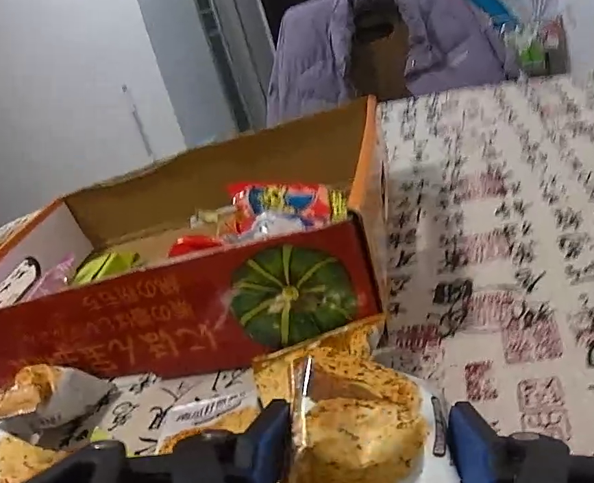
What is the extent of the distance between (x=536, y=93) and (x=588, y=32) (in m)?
1.213

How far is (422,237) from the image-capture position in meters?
0.322

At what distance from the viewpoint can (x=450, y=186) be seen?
382mm

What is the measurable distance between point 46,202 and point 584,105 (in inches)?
135.57

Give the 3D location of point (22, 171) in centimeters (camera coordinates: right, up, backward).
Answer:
(-191.0, 51.9, -315.6)

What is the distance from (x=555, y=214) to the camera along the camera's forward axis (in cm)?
29.6

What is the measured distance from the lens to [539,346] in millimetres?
202

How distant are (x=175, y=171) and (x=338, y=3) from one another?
2.862ft

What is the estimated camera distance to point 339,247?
0.700 ft

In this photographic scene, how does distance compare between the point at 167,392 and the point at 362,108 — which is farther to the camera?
the point at 362,108

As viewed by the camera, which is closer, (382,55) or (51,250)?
(51,250)

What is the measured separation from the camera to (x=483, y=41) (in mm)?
1083

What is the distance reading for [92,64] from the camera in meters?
2.759

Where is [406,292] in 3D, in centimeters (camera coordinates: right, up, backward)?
(6.0, -2.8, -27.4)

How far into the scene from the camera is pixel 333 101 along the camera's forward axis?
1.207m

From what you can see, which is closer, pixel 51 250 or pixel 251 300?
pixel 251 300

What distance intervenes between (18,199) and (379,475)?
3.772 m

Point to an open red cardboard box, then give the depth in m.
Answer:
[151,325], 0.252 m
